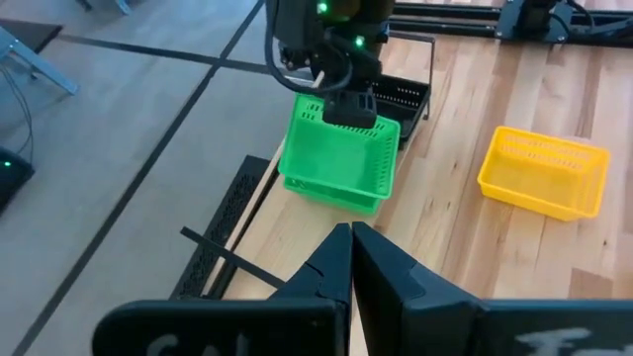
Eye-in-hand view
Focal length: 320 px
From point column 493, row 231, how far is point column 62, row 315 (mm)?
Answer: 2096 mm
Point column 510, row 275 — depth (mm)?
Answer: 468 mm
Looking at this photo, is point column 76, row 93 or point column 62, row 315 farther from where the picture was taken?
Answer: Point column 76, row 93
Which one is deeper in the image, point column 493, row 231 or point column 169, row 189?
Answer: Point column 169, row 189
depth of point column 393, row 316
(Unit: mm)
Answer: 62 mm
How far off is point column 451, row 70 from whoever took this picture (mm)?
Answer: 671 mm
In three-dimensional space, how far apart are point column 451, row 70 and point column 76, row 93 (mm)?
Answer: 3095 mm
